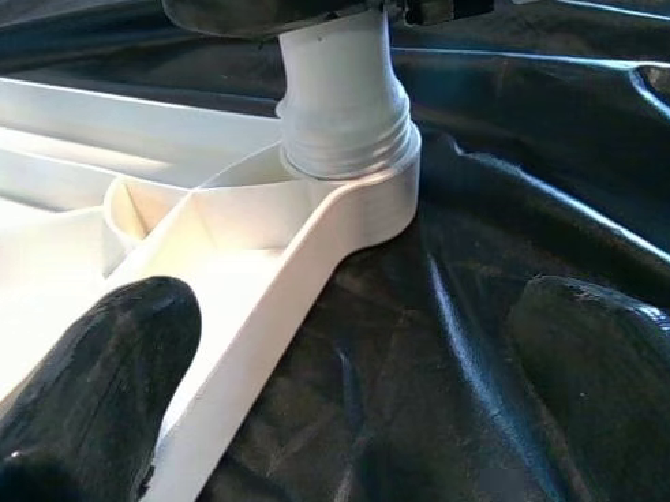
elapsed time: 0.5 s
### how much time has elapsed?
0.5 s

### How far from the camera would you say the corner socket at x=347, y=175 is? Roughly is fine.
189 mm

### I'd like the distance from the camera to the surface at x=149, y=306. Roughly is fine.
83 mm

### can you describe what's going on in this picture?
a white plastic frame with ribs lies on shiny black plastic sheeting, and a thick white tube stands in a round socket at its corner. two dark gripper fingers reach in from the bottom, and something black covers the top of the tube.

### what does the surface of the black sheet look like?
it's shiny and wrinkled, with creases that catch the light.

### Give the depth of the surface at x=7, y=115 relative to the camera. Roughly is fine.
281 mm

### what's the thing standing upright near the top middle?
a thick white tube or leg

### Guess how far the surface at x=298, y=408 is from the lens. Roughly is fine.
165 mm

